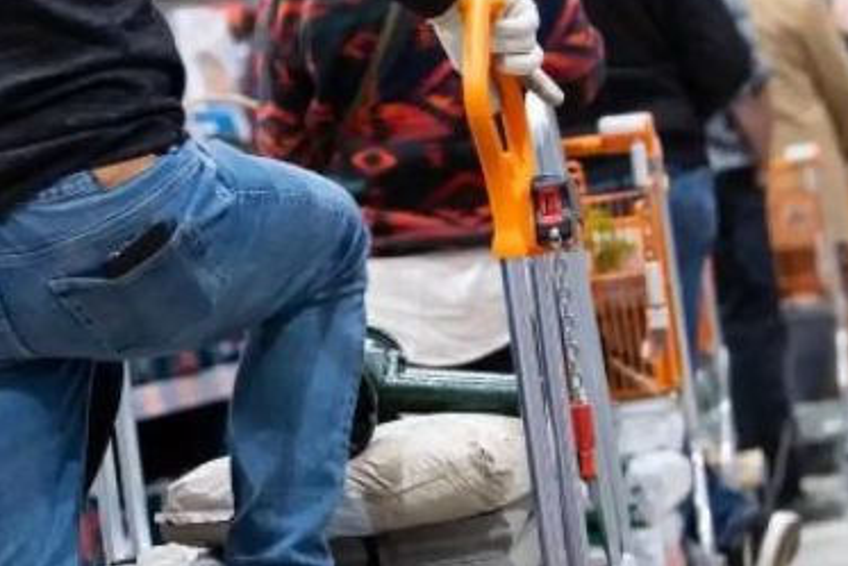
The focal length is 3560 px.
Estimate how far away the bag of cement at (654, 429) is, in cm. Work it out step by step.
Opposite edges: (617, 427), (685, 427)
Physical size ≈ 13.9 cm
Apparent size = 685 − 617 = 68 px
Distance = focal length × physical size / apparent size = 3560 × 13.9 / 68 = 727.7 cm
